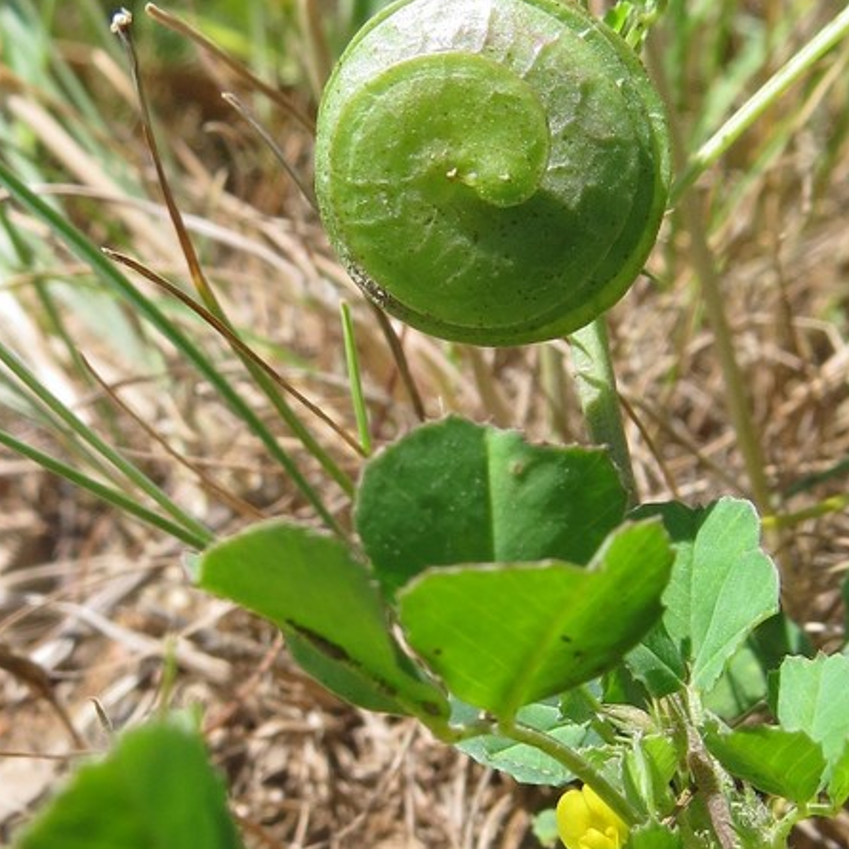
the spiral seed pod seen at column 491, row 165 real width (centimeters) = 1.5
